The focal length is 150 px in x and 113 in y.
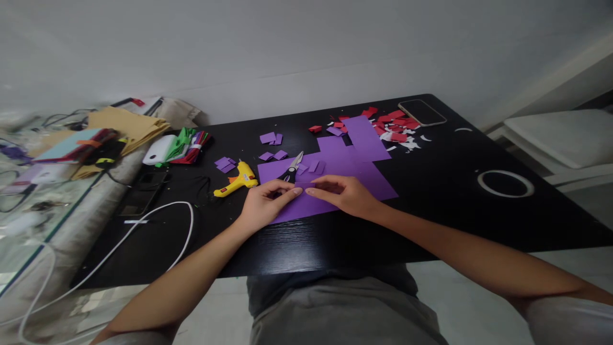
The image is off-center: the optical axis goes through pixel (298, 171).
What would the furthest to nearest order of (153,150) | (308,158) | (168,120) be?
1. (168,120)
2. (153,150)
3. (308,158)

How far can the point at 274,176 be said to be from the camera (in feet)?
1.30

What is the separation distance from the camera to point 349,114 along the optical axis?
50.6 centimetres

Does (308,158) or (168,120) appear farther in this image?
(168,120)

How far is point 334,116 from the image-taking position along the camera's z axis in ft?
1.69

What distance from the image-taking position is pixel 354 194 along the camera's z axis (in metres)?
0.25

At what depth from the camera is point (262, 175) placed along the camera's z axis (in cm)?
40.4

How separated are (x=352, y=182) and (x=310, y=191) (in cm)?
7.6

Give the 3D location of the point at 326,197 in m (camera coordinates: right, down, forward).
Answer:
(0.046, 0.058, 0.254)

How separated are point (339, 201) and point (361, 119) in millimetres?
372

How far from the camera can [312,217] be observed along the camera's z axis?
33.1cm

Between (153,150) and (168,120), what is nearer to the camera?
(153,150)

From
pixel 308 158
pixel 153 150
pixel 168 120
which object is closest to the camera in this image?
pixel 308 158

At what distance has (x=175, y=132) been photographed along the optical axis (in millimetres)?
631

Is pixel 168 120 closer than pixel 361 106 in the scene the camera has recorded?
No

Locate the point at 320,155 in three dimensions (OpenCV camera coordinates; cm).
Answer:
(5.8, -6.0, 42.5)

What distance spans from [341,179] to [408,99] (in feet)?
1.65

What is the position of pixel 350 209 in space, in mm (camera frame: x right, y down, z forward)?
(82, 81, 245)

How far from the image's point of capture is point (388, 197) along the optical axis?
33.3 centimetres

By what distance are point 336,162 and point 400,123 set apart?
0.26 metres

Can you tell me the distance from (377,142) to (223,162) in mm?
437

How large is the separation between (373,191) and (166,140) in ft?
2.18

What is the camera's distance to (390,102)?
1.664ft
